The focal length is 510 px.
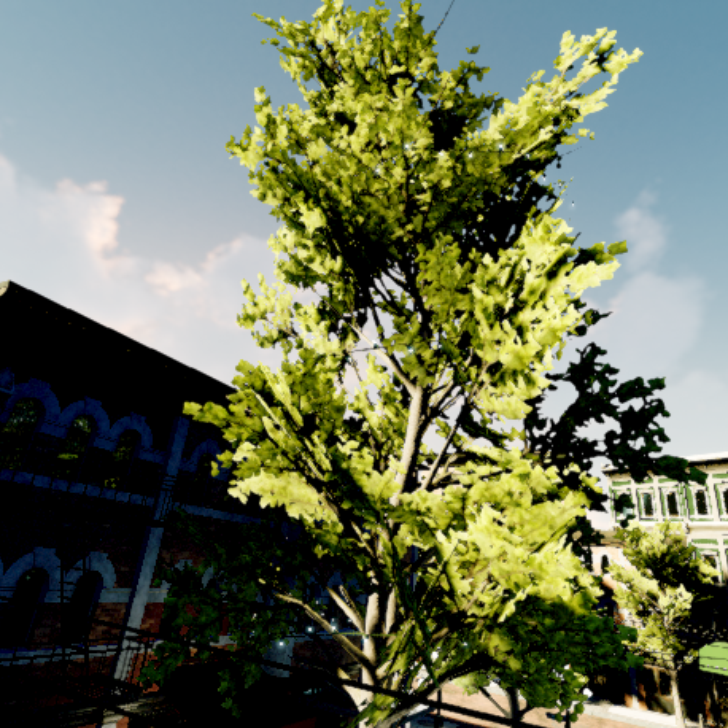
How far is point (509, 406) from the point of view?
21.1 feet

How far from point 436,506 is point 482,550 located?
0.87 metres

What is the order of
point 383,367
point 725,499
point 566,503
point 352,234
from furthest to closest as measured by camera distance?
point 725,499
point 383,367
point 352,234
point 566,503

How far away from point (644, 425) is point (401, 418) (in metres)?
4.84

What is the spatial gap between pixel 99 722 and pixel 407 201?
10346 mm

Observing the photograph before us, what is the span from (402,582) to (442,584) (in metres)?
1.93

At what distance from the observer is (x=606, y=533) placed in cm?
3458

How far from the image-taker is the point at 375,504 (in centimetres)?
690

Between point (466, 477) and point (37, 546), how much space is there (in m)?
6.88

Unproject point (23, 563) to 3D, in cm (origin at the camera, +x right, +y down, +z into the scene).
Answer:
(-529, 307, 801)

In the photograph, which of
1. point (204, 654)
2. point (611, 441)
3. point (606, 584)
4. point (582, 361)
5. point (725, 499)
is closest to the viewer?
point (204, 654)

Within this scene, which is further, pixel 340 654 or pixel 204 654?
pixel 340 654

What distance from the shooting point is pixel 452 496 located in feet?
21.9

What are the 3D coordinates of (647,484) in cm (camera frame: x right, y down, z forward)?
(1922, 801, 3505)

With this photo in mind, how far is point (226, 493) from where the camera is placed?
1213 cm

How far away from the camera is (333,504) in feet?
26.5

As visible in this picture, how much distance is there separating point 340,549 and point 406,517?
3.59ft

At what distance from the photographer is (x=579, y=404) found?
7.14 meters

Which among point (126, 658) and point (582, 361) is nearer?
point (582, 361)

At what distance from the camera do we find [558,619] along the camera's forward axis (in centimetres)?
687

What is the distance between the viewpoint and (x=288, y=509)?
8191 mm

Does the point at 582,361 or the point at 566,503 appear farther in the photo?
the point at 582,361

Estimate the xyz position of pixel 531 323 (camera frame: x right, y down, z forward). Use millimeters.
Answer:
(2431, -607, 7364)
